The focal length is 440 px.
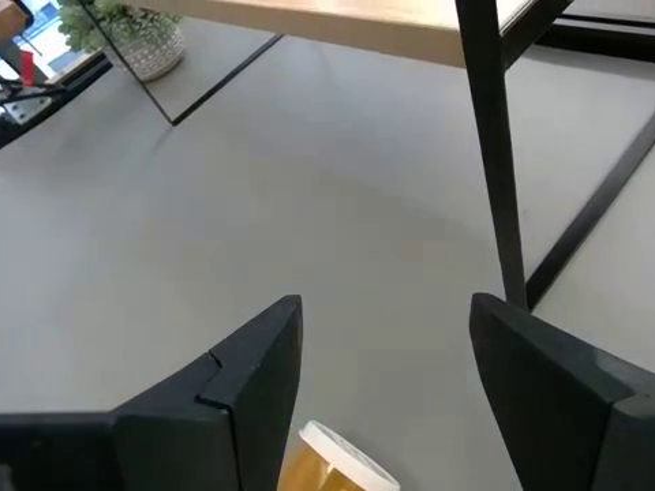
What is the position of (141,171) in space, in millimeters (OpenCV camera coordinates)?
(-182, -73, 450)

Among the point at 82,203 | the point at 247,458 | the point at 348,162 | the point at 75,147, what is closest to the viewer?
the point at 247,458

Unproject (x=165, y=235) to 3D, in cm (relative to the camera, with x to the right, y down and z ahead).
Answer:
(-13.0, -0.8, 37.1)

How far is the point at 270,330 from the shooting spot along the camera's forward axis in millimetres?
86

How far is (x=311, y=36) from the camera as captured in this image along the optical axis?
0.561 ft

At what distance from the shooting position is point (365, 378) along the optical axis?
0.232m

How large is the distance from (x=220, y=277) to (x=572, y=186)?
0.233 m

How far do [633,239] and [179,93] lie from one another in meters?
0.479

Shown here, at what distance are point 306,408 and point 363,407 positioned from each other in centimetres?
3.2

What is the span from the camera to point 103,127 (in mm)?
547

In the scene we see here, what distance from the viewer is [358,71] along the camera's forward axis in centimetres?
40.8

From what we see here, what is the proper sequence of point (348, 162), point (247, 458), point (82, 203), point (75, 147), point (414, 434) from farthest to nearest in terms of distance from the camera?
point (75, 147), point (82, 203), point (348, 162), point (414, 434), point (247, 458)

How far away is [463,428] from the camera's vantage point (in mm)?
198

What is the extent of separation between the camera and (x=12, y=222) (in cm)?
48.8

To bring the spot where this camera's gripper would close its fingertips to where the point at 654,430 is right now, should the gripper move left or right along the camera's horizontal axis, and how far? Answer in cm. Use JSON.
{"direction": "right", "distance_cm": 2.3}

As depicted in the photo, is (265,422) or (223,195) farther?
(223,195)

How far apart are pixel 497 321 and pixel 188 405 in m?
0.064

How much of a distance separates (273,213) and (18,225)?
1.026 ft

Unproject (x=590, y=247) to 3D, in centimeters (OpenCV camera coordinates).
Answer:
(13.7, 0.1, 22.5)

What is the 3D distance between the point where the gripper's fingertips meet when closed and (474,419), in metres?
0.119

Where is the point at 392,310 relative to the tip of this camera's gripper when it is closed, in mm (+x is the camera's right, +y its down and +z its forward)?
(19, 18, 140)

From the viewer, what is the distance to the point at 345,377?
0.236 meters

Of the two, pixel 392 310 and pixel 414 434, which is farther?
pixel 392 310

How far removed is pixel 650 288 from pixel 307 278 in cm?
18.5

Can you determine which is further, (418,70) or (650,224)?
(418,70)

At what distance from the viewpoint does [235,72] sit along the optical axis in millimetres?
500

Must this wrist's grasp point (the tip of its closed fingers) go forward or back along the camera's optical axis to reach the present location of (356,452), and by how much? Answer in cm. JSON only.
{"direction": "forward", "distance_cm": 8.8}
